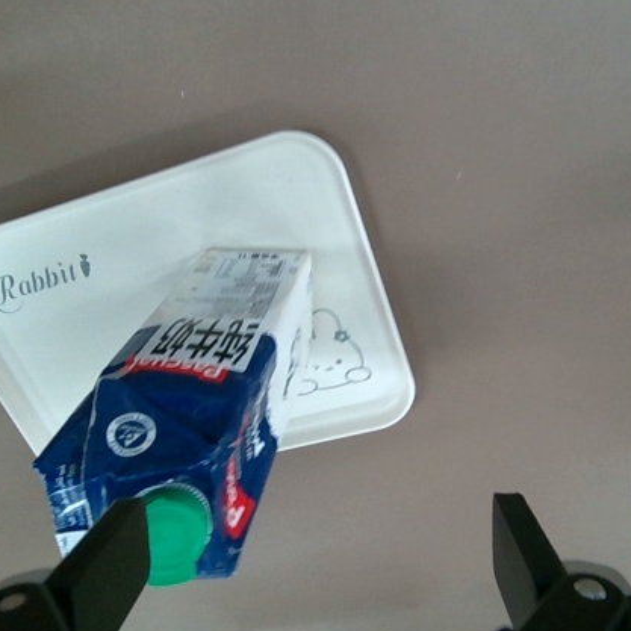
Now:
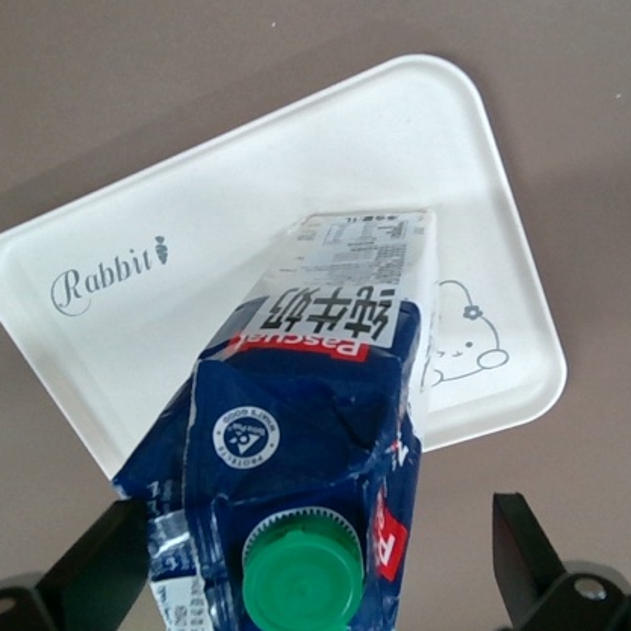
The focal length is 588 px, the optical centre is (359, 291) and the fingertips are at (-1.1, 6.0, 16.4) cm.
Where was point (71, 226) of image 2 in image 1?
[8, 240]
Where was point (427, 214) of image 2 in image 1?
[304, 255]
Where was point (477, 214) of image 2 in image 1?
[345, 258]
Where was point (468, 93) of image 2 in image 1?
[336, 166]
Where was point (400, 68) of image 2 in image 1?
[282, 140]
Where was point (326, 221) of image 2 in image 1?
[221, 256]
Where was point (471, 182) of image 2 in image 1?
[340, 233]
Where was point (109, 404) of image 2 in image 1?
[37, 388]
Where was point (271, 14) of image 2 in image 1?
[180, 86]
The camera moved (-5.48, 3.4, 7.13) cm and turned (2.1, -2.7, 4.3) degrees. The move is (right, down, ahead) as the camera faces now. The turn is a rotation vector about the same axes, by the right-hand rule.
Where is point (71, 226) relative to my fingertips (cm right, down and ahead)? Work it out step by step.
Same point in image 1: (8, 240)
Lens distortion: small
Without the rotation = (8, 240) rotated by (-2.1, 2.7, -4.3) degrees = (43, 287)
Parallax in y = 287 - 226 = 61 px
Pixels from centre = 287 - 291 = -4 px
Depth = (focal length * move down - pixels from centre * move ahead) / parallax = (588 * 3.4 - (-4) * 7.13) / 61 = (1999.2 - (-28.52)) / 61 = 2027.72 / 61 = 33.2 cm
Right of the camera = (x - centre x) * depth / focal length = (71 - 359) * 33.2 / 588 = -16.3 cm
Down from the camera = (y - centre y) * depth / focal length = (226 - 291) * 33.2 / 588 = -3.7 cm
From the fingertips = (right, down, depth) - fingertips = (-16.3, -3.7, 33.2) - (-1.1, 6.0, 16.4) = (-15.2, -9.7, 16.8) cm
Between the fingers? no
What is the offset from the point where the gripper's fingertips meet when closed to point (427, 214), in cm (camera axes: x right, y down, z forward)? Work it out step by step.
Same point in image 1: (304, 255)
Lens distortion: small
Without the rotation = (304, 255) rotated by (-2.1, 2.7, -4.3) degrees = (330, 280)
Parallax in x = 330 - 427 = -97 px
Pixels from centre = 330 - 359 = -29 px
Depth = (focal length * move right - pixels from centre * move ahead) / parallax = (588 * (-5.48) - (-29) * 7.13) / (-97) = (-3222.24 - (-206.77)) / (-97) = -3015.47 / (-97) = 31.1 cm
Right of the camera = (x - centre x) * depth / focal length = (427 - 359) * 31.1 / 588 = 3.6 cm
Down from the camera = (y - centre y) * depth / focal length = (214 - 291) * 31.1 / 588 = -4.1 cm
From the fingertips = (right, down, depth) - fingertips = (3.6, -4.1, 31.1) - (-1.1, 6.0, 16.4) = (4.7, -10.1, 14.7) cm
Between the fingers? no
